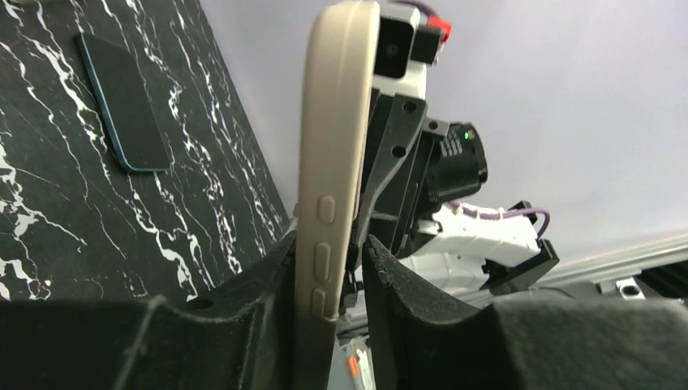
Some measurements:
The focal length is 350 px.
Q1. What's the horizontal offset of the dark phone from the tool tip in this view (m)?
A1. The sideways correction needed to align the end effector with the dark phone is 0.223 meters to the left.

Q2. how far is the hand from the cream phone case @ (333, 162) at the finger tips
Report lengths in m.
A2. The cream phone case sits 0.074 meters from the gripper's fingertips.

Q3. please estimate depth for the dark phone
Report lengths in m.
A3. The distance between the lens and the dark phone is 0.362 meters.

